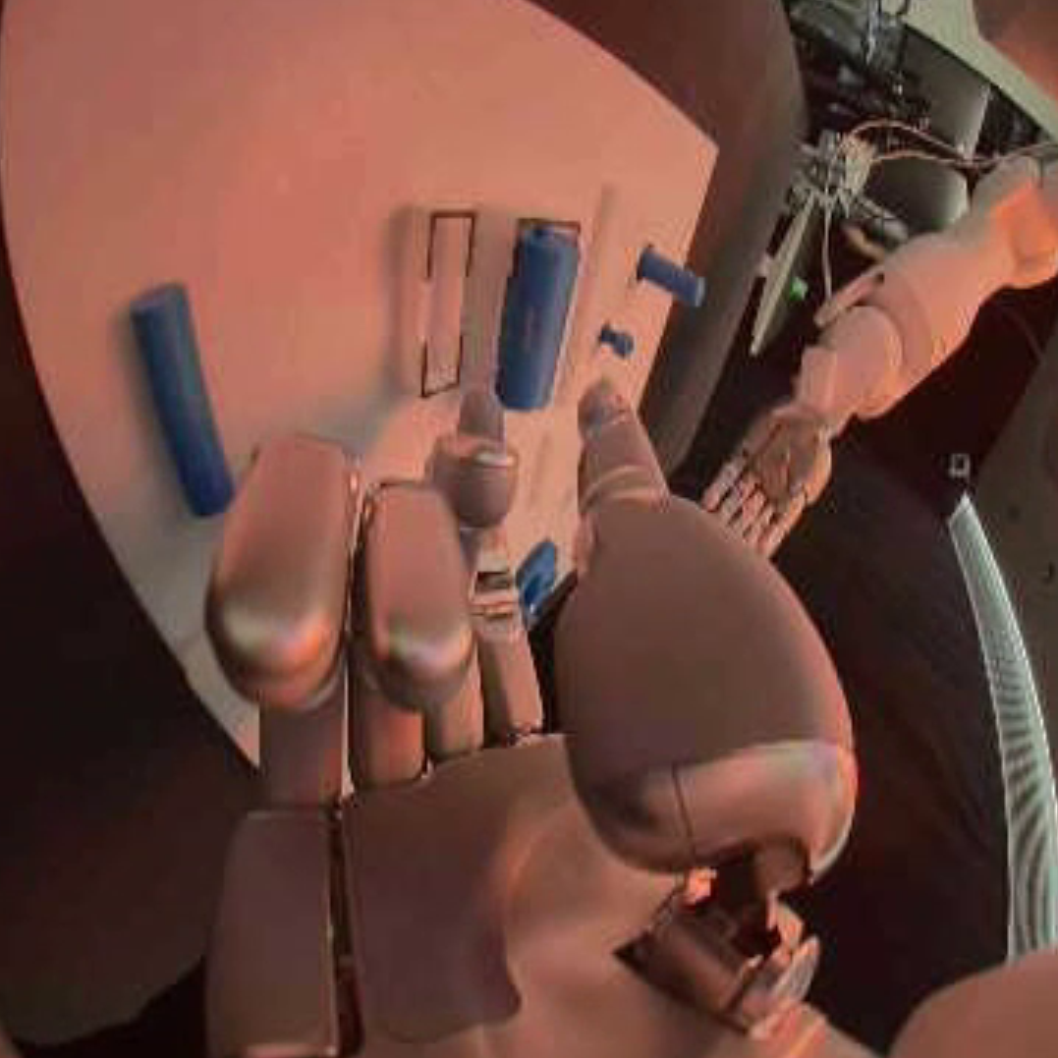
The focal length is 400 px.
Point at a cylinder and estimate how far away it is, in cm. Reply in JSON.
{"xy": [534, 310], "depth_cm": 14.9}
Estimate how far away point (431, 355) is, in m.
0.140
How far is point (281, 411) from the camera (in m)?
0.111
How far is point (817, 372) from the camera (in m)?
0.339
